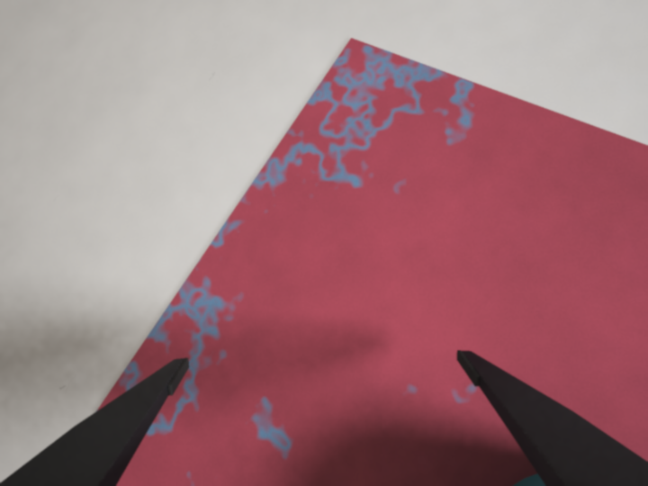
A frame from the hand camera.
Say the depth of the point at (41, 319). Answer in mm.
approx. 235 millimeters
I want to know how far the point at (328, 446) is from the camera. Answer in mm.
approx. 176 millimeters
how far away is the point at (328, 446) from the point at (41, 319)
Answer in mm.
approx. 182 millimeters
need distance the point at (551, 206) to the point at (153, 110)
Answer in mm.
approx. 235 millimeters
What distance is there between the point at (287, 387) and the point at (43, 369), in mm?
approx. 145 millimeters
